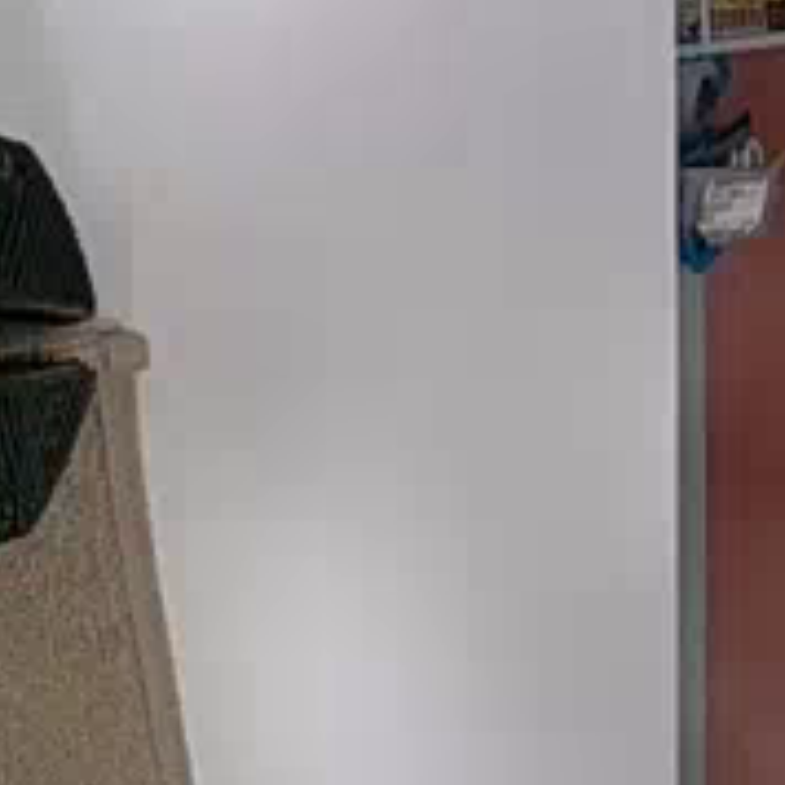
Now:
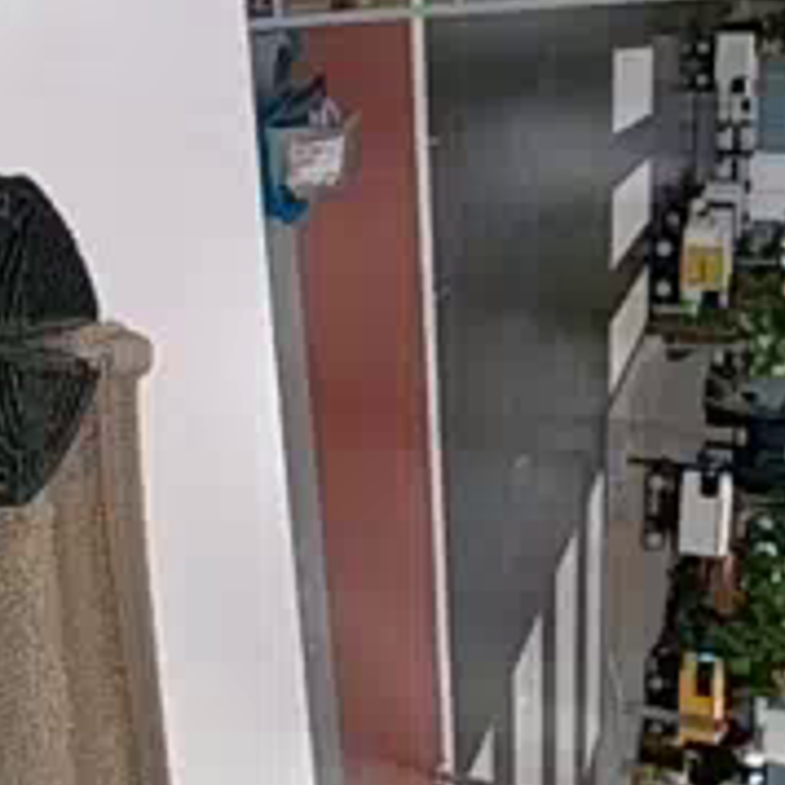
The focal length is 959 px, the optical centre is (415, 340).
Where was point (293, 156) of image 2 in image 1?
[708, 199]
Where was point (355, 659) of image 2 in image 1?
[729, 757]
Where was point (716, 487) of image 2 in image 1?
out of view
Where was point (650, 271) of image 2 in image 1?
out of view
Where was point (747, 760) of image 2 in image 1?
out of view
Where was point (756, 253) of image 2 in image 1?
out of view
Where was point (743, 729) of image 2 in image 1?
out of view
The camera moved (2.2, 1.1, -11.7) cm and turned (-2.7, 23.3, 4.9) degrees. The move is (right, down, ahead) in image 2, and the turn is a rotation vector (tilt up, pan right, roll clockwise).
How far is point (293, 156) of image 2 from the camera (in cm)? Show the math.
In image 1: (708, 199)
Lens distortion: small
Without the rotation = (708, 199) rotated by (2.7, -23.3, -4.9) degrees = (295, 150)
Disparity in y = 150 - 156 = -6 px, too small to triangulate
Estimated depth ≈ 205.0 cm
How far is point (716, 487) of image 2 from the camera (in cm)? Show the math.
In image 1: out of view, so can't triangulate
Estimated depth ≈ 813.5 cm
